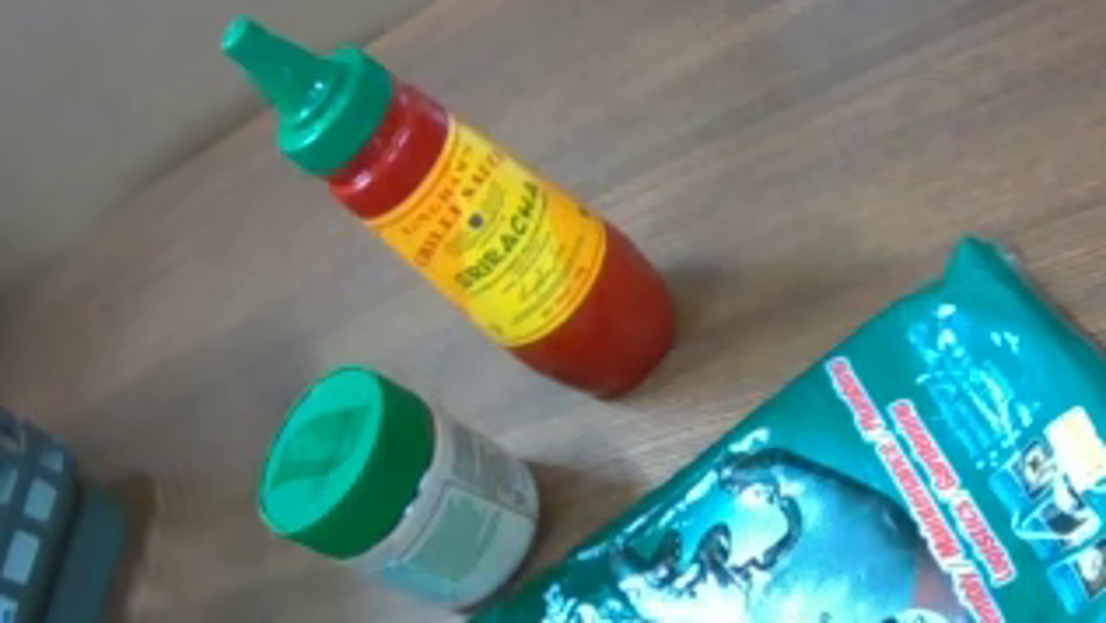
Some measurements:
(1) what depth is the green lid at <351, 453> at
(A) 38.0cm
(B) 78.1cm
(C) 18.5cm
Solution: (A)
(2) How wide should I open the fingers to get around the bottle at <537, 267>?
(A) 4.6cm
(B) 9.4cm
Solution: (A)
(3) Where along the depth axis is the green pouch, counting from the camera?
(A) 15.3cm
(B) 32.1cm
(C) 7.3cm
Solution: (B)
(4) I need the length of the bottle at <537, 267>.
(A) 10.4cm
(B) 17.8cm
(C) 30.4cm
(D) 51.8cm
Solution: (B)
(5) Tell me the distance between the camera and the bottle at <537, 267>.
(A) 59.7cm
(B) 38.6cm
Solution: (B)
